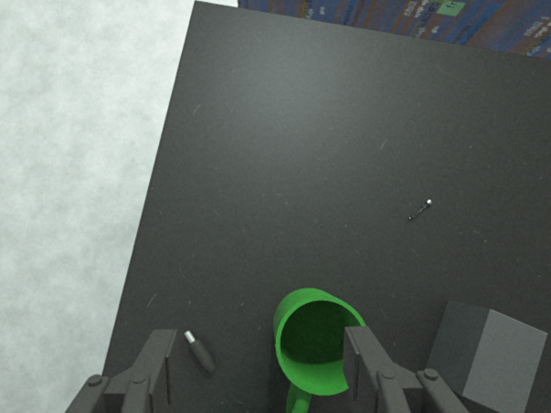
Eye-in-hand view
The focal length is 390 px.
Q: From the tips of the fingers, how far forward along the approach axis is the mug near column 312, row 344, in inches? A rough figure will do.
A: 6
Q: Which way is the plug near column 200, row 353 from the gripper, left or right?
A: left
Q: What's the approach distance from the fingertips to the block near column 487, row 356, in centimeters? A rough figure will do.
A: 10
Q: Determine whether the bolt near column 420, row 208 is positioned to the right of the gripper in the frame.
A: Yes.
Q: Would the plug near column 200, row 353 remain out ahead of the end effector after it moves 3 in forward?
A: Yes.
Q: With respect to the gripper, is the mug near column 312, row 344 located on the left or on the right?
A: right
